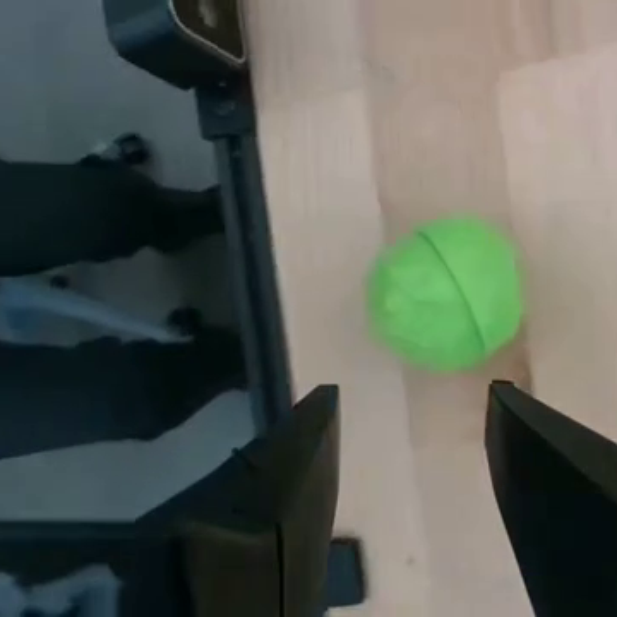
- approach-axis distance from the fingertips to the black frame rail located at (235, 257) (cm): 12.5
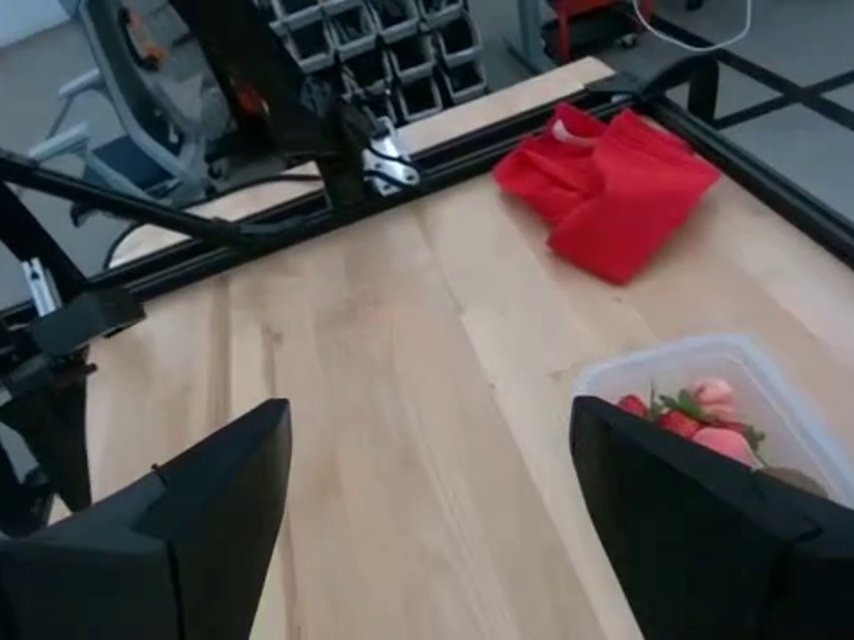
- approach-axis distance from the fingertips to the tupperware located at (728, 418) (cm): 23.5
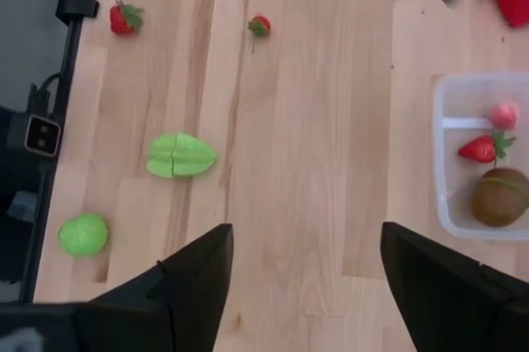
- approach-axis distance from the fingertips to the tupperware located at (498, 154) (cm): 24.1
